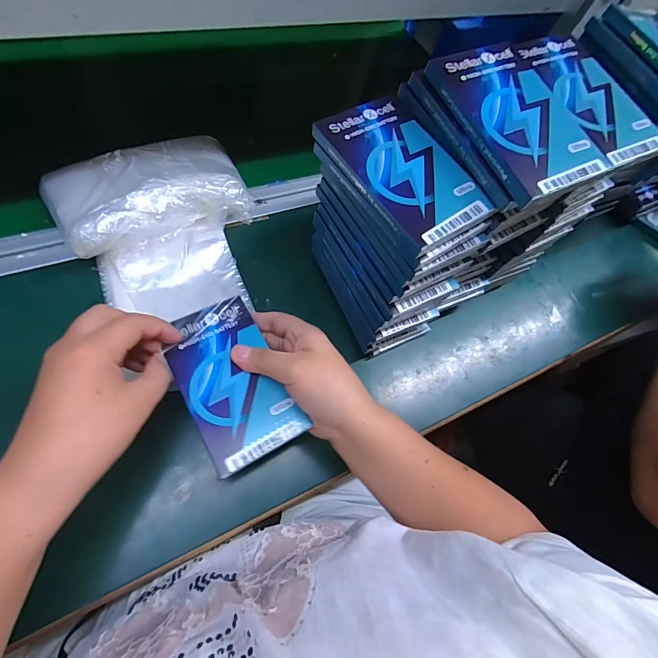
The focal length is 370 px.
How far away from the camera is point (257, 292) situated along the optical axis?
1.302ft

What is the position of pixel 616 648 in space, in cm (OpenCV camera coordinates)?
(11.5, 12.7, 14.7)

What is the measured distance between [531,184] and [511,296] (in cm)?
24.8

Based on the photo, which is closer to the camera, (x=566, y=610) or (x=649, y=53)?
(x=566, y=610)

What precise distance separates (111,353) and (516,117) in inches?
12.58

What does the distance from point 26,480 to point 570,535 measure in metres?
0.62

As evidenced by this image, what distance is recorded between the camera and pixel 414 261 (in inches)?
10.45

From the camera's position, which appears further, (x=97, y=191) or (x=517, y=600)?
(x=97, y=191)

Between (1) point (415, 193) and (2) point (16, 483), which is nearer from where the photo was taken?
(2) point (16, 483)

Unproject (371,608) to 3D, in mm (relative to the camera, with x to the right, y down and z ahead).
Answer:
(21, 140, 185)

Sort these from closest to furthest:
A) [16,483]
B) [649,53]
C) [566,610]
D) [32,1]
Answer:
[566,610], [16,483], [32,1], [649,53]

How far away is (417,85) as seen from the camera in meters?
0.29

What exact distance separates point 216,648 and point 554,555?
20.1cm

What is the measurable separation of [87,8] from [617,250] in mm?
675

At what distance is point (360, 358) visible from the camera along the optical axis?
1.288ft

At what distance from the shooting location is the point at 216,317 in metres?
0.32

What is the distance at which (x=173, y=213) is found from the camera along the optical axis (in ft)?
1.20

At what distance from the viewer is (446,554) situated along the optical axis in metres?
0.22

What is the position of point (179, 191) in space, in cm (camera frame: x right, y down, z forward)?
(-14.7, -13.6, 36.4)

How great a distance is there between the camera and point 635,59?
0.36m

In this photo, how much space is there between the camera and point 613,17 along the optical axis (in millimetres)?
365

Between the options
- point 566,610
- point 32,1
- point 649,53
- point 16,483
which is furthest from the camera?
point 649,53

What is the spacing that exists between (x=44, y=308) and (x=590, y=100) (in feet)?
1.71
